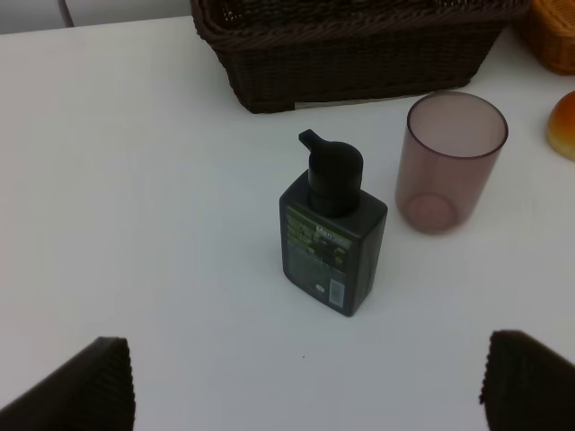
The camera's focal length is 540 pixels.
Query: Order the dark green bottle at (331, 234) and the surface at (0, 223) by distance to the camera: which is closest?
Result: I'd say the dark green bottle at (331, 234).
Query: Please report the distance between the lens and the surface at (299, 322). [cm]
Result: Approximately 40.0 cm.
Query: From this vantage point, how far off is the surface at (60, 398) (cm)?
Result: Roughly 9.0 cm.
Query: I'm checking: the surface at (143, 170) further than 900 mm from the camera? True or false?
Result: False.
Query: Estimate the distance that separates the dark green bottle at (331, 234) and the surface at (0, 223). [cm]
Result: About 29.9 cm apart.
